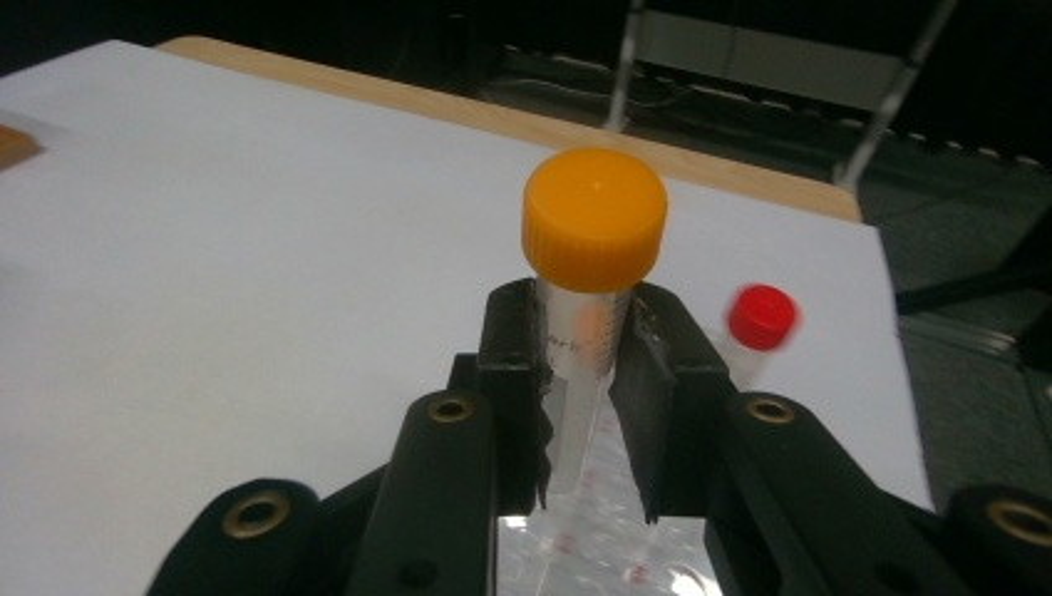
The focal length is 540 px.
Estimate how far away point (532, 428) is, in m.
0.08
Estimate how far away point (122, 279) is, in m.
0.34
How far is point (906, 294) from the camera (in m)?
1.22
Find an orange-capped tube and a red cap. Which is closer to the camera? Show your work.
Orange-capped tube: pixel (594, 197), depth ≈ 6.1 cm
Red cap: pixel (760, 316), depth ≈ 16.8 cm
Compare the depths: 6.1 < 16.8
Answer: orange-capped tube
